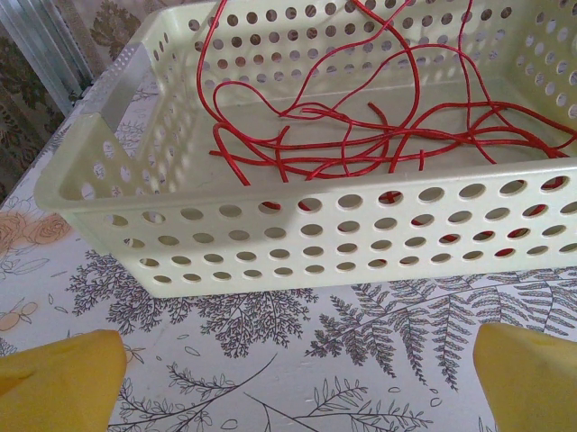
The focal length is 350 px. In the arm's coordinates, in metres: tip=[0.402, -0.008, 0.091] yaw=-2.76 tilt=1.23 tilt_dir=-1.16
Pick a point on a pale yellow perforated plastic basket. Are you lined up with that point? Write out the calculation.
Pale yellow perforated plastic basket: pixel (193, 233)
Where the gripper would land if lowered straight down: (314, 419)
Offset right in the picture ≈ -0.042 m
Offset up in the picture ≈ 0.051 m
Picture right, in the arm's axes = (cos(yaw), sin(yaw)) = (cos(-2.76), sin(-2.76)) = (-0.928, -0.372)
Picture up, in the arm's axes = (-sin(yaw), cos(yaw)) = (0.372, -0.928)
Move = offset right * picture right + offset up * picture up = -0.042 * (-0.928, -0.372) + 0.051 * (0.372, -0.928) = (0.058, -0.032) m
New position = tip + move = (0.402, -0.008) + (0.058, -0.032) = (0.460, -0.040) m
Distance to move = sqrt(0.058^2 + (-0.032)^2) = 0.066 m
Lined up (within 0.02 m)? 0.066 >= 0.02, so no
